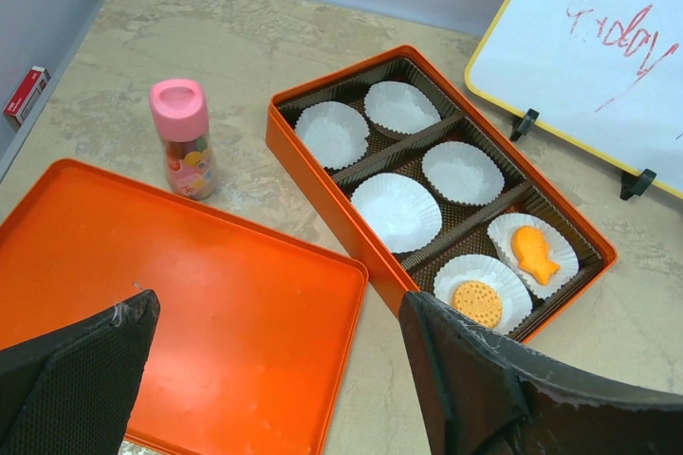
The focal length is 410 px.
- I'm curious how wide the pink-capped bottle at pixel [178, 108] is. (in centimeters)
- I'd say 3.7 centimeters.
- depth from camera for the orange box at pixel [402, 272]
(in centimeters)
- Somewhere near 33.5 centimeters.
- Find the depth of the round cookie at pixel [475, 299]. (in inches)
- Depth: 15.1 inches.
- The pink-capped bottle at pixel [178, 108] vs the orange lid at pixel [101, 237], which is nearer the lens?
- The pink-capped bottle is closest.
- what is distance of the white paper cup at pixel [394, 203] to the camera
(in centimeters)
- Looks like 42.3 centimeters.
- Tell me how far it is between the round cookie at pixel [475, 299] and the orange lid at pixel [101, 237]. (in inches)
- Somewhere around 13.9 inches.
